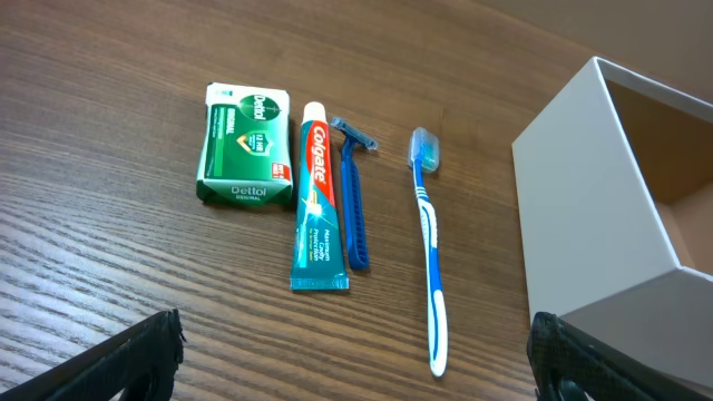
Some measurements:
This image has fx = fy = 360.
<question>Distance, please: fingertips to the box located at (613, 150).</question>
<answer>Estimated at 0.207 meters.</answer>
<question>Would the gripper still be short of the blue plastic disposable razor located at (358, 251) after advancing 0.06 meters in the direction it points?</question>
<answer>Yep</answer>
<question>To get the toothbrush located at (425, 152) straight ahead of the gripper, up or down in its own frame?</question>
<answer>In the tool frame, the vertical direction toward the toothbrush located at (425, 152) is down.</answer>
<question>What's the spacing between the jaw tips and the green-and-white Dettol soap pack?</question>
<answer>approx 0.149 meters</answer>
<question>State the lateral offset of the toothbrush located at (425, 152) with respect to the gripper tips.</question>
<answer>0.054 meters to the right to line up with the toothbrush located at (425, 152).</answer>
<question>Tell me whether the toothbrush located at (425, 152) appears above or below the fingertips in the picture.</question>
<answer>The toothbrush located at (425, 152) appears above the fingertips in the picture.</answer>
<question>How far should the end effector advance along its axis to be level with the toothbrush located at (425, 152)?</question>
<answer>Still 0.210 meters.</answer>
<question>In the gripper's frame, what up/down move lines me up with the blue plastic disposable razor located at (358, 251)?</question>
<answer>The up/down offset of the blue plastic disposable razor located at (358, 251) from the tool axis, in the tool frame, is 0.057 meters down.</answer>
